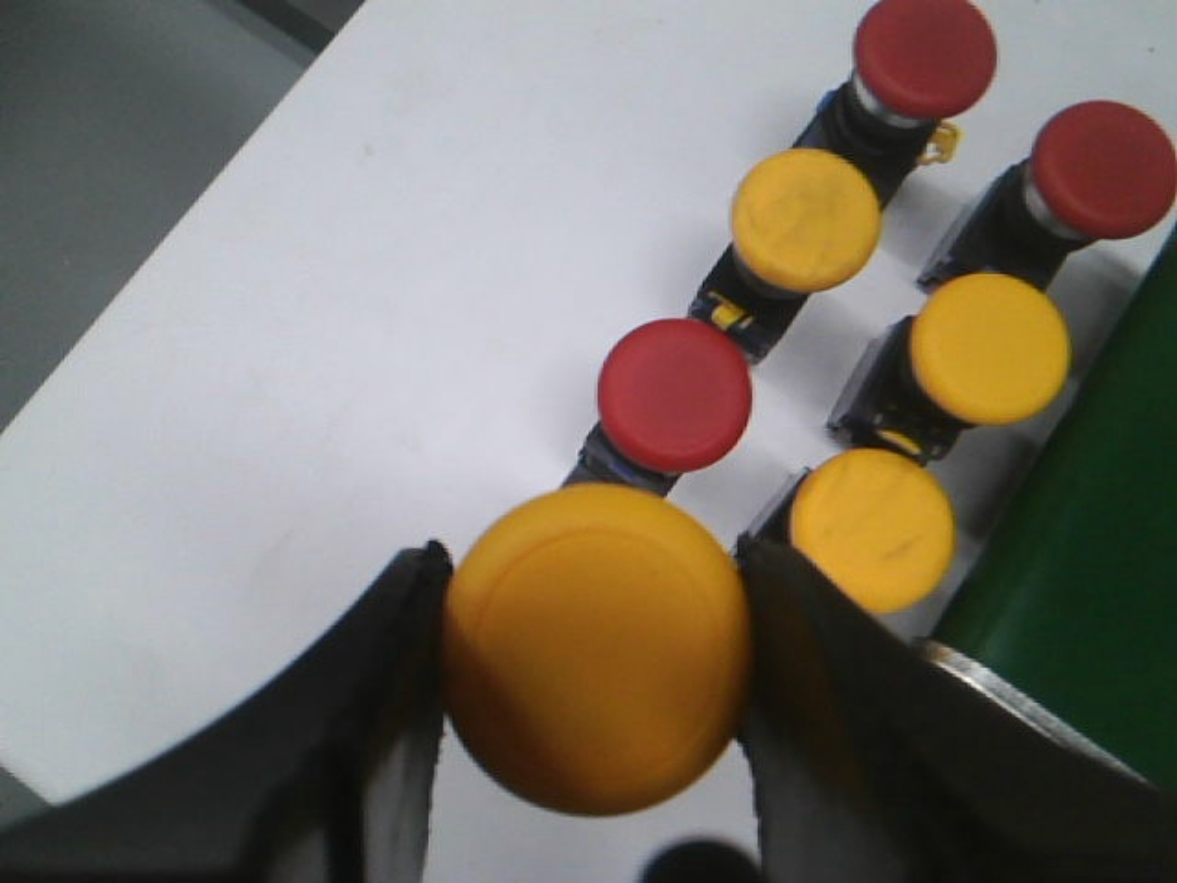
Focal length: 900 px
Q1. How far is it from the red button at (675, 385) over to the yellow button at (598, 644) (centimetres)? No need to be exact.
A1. Roughly 12 cm.

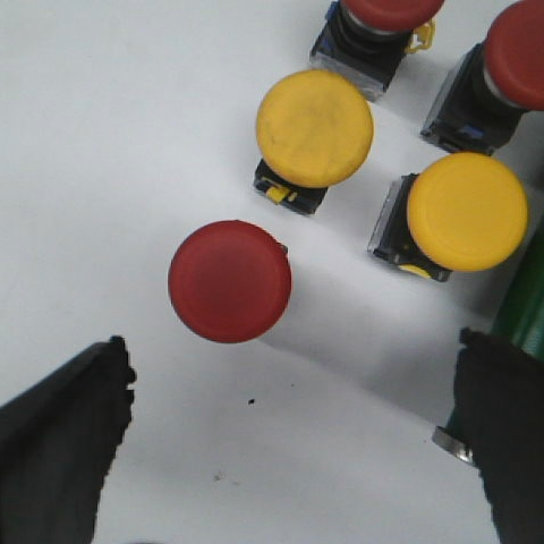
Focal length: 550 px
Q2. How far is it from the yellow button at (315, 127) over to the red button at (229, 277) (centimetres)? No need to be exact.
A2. Roughly 5 cm.

